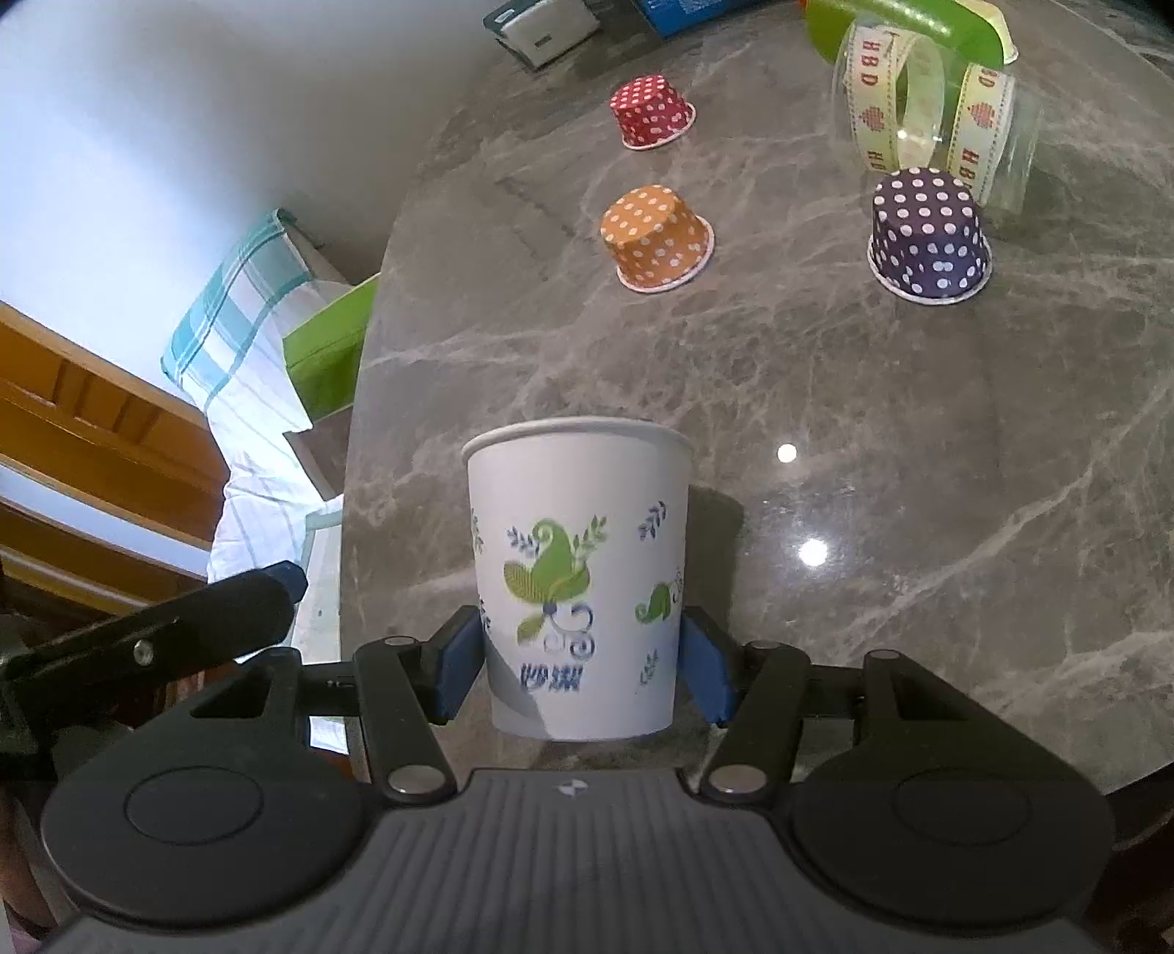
Prompt: Looking at the white paper cup, how wide is it in cm?
Response: about 4.7 cm

Prompt: Need depth of the white paper cup from the camera. In cm, please.
Response: about 11.2 cm

